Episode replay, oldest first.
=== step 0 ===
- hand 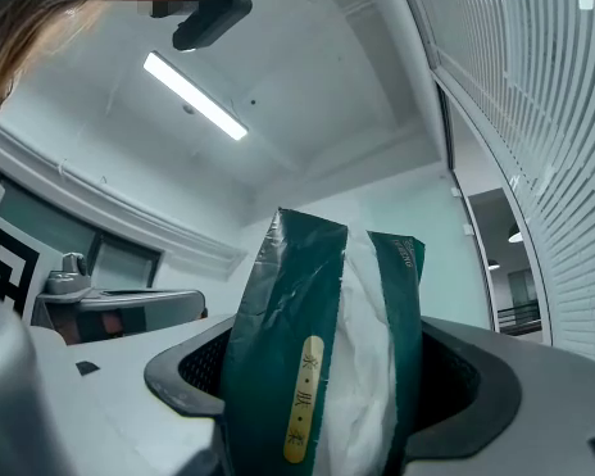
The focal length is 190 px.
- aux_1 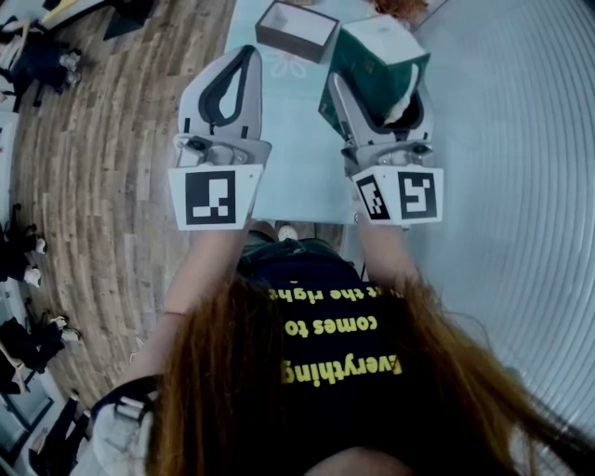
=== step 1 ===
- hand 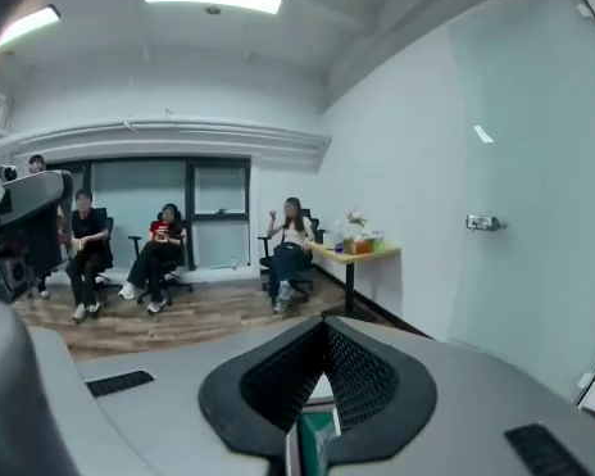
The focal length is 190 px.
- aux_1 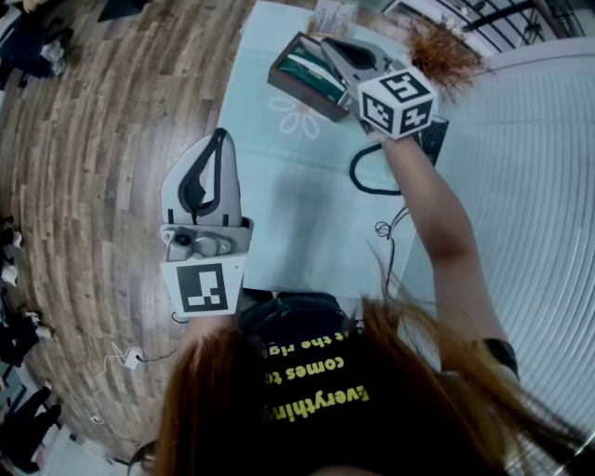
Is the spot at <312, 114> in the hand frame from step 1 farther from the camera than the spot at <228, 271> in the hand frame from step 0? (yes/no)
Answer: No
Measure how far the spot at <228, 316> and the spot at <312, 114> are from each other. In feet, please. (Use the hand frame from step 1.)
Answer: 9.9 feet
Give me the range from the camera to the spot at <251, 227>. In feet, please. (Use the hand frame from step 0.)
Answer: 10.7 feet
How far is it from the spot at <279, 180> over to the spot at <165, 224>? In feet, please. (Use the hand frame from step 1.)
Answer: 5.6 feet
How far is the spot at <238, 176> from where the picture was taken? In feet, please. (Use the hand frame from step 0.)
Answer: 10.8 feet
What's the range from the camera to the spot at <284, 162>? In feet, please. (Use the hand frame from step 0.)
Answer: 9.2 feet
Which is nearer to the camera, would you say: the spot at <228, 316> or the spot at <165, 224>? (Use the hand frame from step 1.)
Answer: The spot at <228, 316>
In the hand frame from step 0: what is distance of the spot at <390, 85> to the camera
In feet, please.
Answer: 5.5 feet
